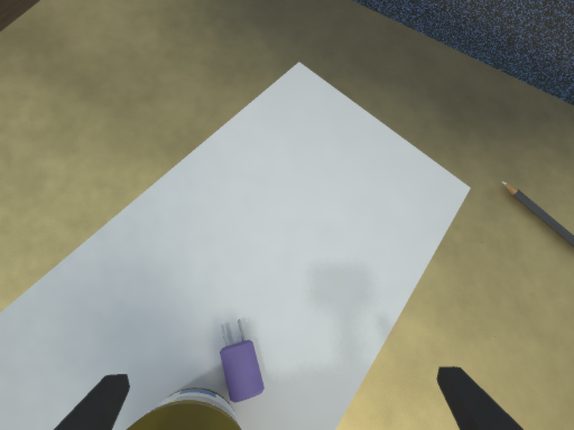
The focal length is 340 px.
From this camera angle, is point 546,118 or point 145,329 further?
point 546,118

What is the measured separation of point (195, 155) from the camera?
0.319 metres

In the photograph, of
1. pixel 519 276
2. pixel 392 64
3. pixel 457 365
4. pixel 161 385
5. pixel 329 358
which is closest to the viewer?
pixel 161 385

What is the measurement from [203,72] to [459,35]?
0.377 meters

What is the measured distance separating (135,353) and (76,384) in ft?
0.130

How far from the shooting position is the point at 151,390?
0.238 m

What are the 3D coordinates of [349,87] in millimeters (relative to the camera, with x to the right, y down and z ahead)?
(73, -149, 397)

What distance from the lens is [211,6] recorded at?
0.404 meters

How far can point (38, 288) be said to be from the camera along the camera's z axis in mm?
249

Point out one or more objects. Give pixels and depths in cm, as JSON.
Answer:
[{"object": "pencil", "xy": [540, 214], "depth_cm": 37.0}, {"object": "charger", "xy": [241, 368], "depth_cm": 23.1}]

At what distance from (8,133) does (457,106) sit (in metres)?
0.477

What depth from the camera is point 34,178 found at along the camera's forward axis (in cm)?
28.2

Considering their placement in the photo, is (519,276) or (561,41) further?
(561,41)

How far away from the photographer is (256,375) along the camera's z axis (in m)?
0.233

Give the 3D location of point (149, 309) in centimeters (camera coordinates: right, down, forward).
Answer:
(-10.5, 7.3, 25.9)

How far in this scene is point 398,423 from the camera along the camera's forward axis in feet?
0.865

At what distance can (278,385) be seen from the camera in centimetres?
25.6

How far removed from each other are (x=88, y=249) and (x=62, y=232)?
0.085 feet
